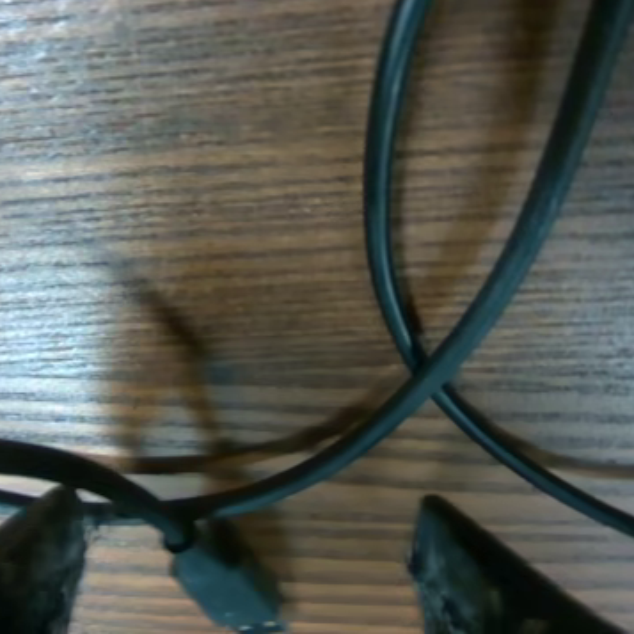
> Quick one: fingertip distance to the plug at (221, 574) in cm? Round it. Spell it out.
Two centimetres
